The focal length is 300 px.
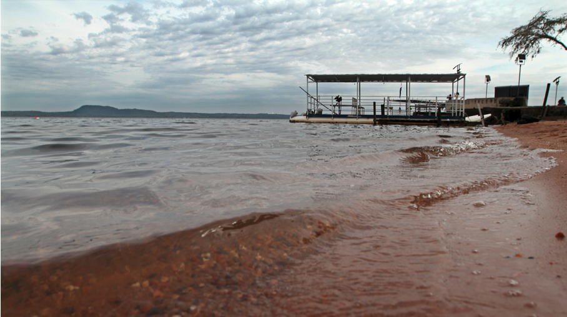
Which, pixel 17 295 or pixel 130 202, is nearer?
pixel 17 295

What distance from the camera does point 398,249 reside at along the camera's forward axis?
5.47 ft

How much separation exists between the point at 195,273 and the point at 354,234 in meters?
1.00

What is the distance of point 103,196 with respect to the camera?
279cm

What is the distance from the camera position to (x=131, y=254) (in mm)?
1601

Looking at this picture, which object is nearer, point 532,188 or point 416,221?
point 416,221

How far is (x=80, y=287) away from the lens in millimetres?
1311

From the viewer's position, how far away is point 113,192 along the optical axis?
2936 mm

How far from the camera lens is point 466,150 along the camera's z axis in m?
7.01

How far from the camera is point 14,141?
327 inches

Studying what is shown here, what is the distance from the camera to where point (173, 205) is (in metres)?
2.51

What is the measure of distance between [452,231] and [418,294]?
848mm

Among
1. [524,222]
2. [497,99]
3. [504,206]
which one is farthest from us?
[497,99]

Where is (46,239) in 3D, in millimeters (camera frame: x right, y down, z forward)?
(-1413, 486, 1799)

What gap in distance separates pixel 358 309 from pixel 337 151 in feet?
18.3

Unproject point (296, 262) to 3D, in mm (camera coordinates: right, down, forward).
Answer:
(69, 534, 1551)

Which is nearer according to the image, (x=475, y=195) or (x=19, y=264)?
(x=19, y=264)

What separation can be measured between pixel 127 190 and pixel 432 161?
474cm

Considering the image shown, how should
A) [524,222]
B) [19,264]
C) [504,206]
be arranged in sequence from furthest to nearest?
[504,206]
[524,222]
[19,264]

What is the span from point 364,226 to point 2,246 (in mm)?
2179

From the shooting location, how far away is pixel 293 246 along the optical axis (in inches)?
68.1

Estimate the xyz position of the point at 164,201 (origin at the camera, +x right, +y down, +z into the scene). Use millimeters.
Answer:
(-1041, 374, 2641)

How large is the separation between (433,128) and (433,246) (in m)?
18.8
